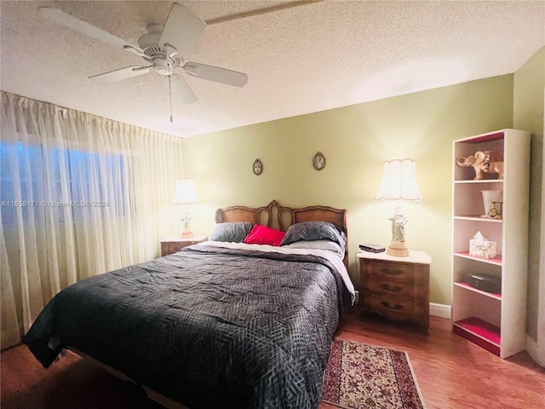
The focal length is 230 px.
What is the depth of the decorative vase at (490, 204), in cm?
191.2
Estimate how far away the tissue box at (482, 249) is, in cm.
192.9
